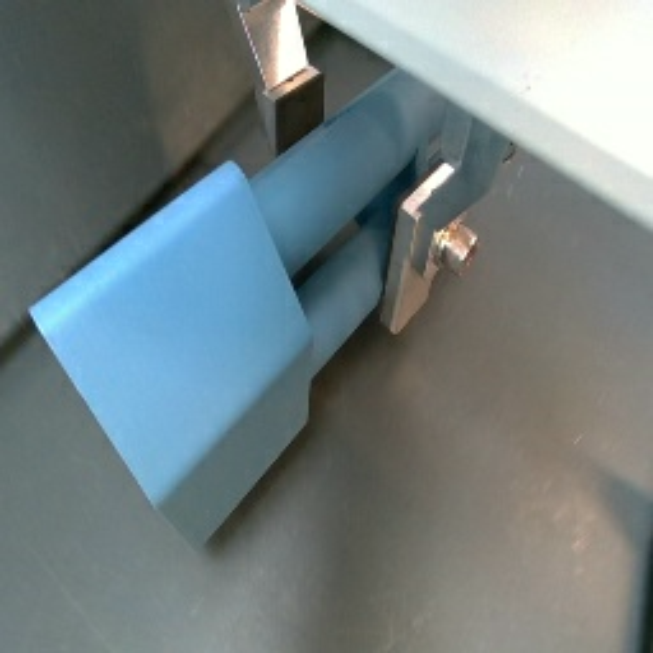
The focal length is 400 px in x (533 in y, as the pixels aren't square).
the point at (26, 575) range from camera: 116 mm.
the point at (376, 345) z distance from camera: 149 mm.
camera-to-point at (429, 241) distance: 125 mm.
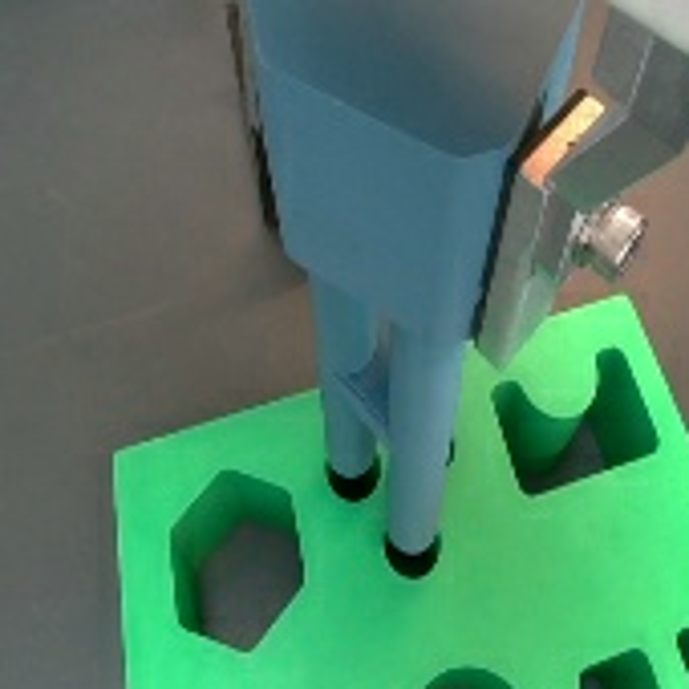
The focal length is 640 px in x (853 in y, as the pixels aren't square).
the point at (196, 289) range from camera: 345 mm.
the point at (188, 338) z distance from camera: 334 mm.
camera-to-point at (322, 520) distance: 247 mm.
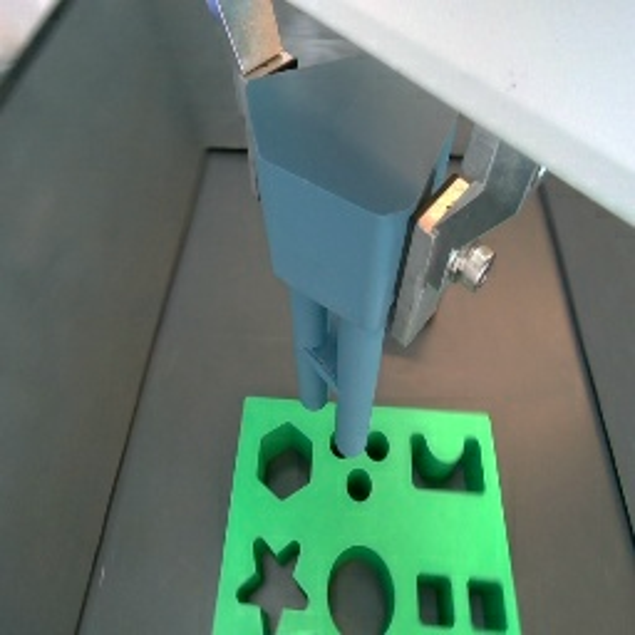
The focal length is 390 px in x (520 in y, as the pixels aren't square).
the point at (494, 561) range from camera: 306 mm.
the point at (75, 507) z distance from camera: 355 mm.
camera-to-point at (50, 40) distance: 443 mm.
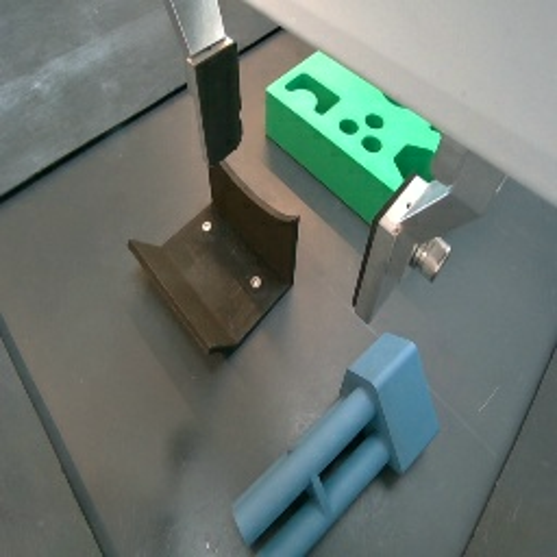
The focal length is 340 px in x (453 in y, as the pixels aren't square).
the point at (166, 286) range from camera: 297 mm.
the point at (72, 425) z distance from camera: 278 mm.
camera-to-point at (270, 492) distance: 212 mm.
